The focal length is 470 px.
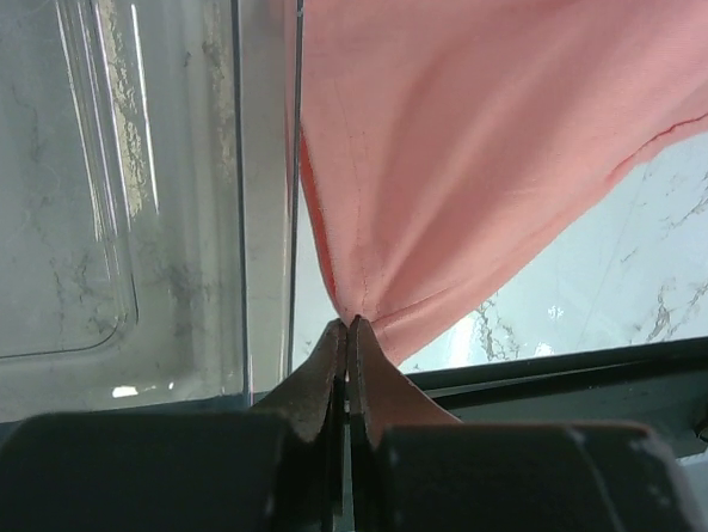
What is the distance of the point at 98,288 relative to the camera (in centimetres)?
21.7

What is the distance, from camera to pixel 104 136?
18.8cm

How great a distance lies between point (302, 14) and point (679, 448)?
505mm

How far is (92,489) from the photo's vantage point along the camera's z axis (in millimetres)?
31

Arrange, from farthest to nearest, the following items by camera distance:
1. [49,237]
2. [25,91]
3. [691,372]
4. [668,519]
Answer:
[691,372], [49,237], [25,91], [668,519]

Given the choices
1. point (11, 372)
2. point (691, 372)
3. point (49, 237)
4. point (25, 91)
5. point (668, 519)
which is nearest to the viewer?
point (668, 519)

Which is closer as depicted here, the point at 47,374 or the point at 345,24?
the point at 345,24

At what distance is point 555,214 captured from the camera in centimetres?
26.3

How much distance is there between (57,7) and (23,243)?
0.096 meters

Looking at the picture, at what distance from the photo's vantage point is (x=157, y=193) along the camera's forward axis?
8.03 inches

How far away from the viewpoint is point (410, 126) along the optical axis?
218mm

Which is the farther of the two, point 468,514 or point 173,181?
point 173,181

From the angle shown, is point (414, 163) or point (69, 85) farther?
point (414, 163)

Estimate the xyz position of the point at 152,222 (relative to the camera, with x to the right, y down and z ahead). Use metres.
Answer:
(-0.091, -0.019, 0.210)

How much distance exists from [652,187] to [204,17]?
264 millimetres

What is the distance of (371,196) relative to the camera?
0.226m

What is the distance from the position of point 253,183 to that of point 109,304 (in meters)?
0.091

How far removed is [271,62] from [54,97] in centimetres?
8.4

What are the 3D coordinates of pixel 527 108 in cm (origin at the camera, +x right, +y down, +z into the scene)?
(8.5, -7.7, 22.9)

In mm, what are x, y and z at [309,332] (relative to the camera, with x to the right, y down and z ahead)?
(-25, 38, 263)

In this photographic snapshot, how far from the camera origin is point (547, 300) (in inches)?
11.94

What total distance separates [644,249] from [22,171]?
346mm

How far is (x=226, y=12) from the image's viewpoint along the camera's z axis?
0.589 feet
